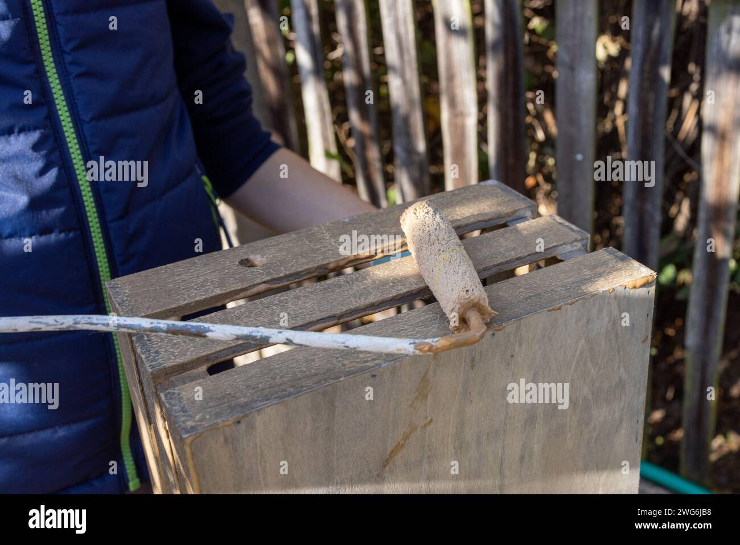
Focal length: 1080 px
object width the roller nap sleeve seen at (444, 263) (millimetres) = 36
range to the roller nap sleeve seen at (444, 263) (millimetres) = 791
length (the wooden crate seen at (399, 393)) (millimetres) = 383
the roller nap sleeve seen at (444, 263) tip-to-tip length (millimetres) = 101
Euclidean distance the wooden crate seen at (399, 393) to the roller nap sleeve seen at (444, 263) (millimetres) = 105
